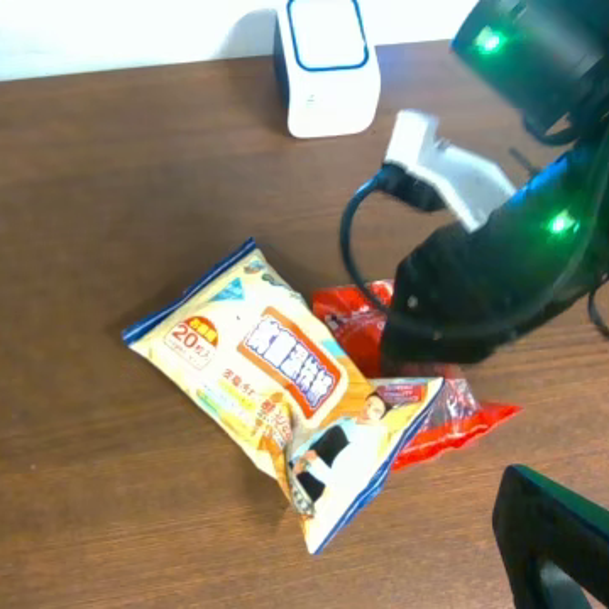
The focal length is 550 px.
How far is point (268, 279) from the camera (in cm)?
41.1
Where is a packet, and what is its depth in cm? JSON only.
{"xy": [241, 345], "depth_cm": 39.6}
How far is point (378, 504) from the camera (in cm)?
39.0
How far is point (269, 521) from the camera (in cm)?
38.2
